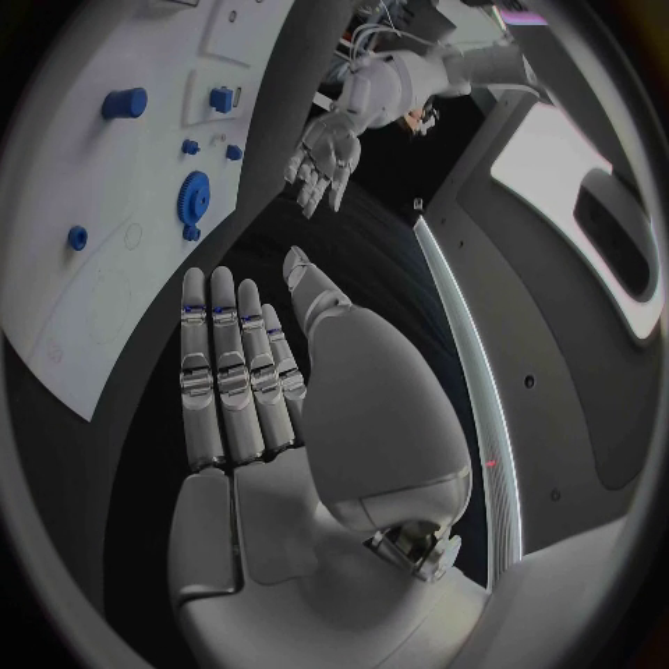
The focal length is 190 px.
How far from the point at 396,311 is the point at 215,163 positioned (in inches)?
44.61

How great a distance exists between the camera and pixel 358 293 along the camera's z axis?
1.047m

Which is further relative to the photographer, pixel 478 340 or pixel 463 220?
pixel 463 220

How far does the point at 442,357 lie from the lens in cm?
120.4

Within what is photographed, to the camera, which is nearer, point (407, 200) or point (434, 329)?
point (434, 329)

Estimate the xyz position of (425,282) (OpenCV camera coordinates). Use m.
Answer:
(1.008, -0.441, 1.778)

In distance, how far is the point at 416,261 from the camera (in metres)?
1.954

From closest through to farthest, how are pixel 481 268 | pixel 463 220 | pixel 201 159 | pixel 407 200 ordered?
pixel 201 159, pixel 481 268, pixel 463 220, pixel 407 200

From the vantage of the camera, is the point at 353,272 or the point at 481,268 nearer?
the point at 353,272

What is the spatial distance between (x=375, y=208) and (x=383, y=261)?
1158mm

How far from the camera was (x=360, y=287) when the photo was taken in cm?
108.5

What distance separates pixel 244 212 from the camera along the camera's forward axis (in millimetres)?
414

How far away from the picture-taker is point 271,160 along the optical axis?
0.420 meters

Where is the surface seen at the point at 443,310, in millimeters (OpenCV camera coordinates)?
(1147, -198, 1664)

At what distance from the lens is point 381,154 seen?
227.0 cm

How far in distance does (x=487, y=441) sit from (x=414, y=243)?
219.1 centimetres

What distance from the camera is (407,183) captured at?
2504 mm

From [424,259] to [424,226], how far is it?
0.766 m

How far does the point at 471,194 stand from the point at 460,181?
1.382 feet

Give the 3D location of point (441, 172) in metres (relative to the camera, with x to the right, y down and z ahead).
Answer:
(1.793, -2.091, 2.255)

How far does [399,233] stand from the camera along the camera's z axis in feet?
7.193

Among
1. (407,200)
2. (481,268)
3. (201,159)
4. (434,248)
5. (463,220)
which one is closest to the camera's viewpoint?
(201,159)

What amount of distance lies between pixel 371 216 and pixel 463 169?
1.761m
